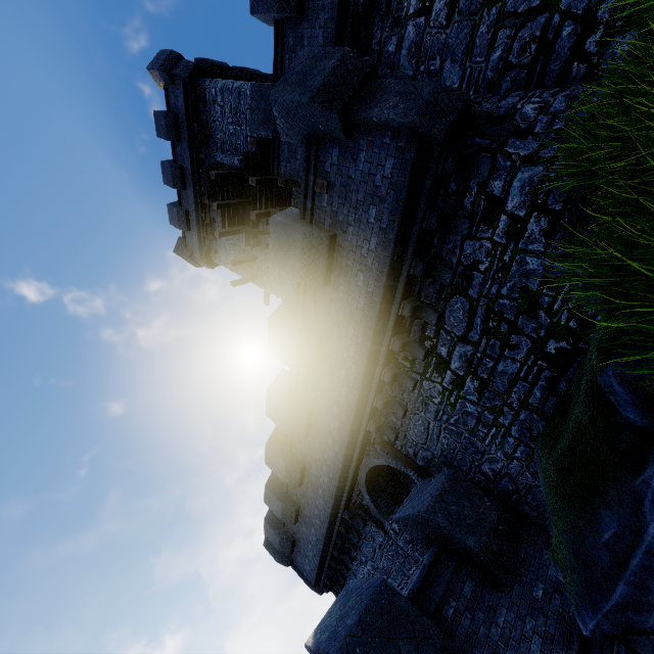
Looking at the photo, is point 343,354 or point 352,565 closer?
point 343,354

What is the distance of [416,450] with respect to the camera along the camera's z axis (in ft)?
30.0

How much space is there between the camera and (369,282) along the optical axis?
7.60 m

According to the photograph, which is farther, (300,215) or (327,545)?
(327,545)

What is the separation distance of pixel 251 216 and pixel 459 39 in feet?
29.5

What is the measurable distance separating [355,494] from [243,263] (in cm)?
1250

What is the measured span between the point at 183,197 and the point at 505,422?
2110 centimetres

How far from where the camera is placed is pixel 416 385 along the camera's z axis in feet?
27.3

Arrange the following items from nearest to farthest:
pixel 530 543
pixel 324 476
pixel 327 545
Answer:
pixel 530 543 < pixel 324 476 < pixel 327 545

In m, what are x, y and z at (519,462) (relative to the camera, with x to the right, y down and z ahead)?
(4.26, 2.99, 7.23)

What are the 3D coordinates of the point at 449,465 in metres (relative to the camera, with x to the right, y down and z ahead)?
(3.20, 3.63, 8.57)

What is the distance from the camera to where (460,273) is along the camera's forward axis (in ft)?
21.7

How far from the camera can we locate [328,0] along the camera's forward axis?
869cm

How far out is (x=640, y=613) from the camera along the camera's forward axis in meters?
3.26

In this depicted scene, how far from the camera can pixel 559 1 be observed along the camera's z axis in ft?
20.8

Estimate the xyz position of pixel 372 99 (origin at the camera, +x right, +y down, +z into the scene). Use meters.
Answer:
(0.85, -4.27, 6.14)

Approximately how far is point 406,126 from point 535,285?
364 cm

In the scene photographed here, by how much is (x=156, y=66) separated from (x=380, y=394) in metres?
19.8

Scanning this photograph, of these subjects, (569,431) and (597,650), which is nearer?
(569,431)

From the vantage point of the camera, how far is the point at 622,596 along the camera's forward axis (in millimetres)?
3318

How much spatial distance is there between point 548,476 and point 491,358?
8.54 ft

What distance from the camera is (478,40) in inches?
289

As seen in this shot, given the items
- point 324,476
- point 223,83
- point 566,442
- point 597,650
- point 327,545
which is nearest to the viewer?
point 566,442
